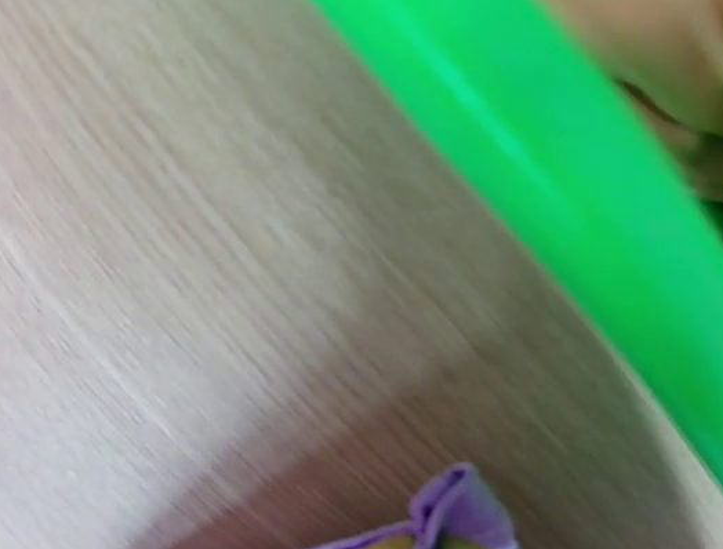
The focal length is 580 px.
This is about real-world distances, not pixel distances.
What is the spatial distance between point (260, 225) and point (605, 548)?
5.53 inches

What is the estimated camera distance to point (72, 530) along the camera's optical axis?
15.0cm

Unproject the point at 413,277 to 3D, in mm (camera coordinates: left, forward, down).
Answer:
(-13, 144, 1)

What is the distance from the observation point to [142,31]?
0.14m

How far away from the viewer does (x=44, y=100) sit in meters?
0.14

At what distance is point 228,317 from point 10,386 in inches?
2.95

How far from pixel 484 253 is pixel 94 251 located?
0.335 feet

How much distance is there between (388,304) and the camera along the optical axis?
0.14m

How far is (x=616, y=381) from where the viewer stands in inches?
5.86

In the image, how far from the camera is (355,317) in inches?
5.70

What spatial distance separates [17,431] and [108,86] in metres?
0.10

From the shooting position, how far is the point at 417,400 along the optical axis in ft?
0.48

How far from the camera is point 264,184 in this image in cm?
14.1

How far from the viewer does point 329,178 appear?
0.14 metres

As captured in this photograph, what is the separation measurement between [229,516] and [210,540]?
0.036 ft

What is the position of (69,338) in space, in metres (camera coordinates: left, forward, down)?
(0.081, 0.143, 0.017)

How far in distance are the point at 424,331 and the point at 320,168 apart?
48mm

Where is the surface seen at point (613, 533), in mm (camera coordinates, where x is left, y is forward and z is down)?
(-76, 154, 81)
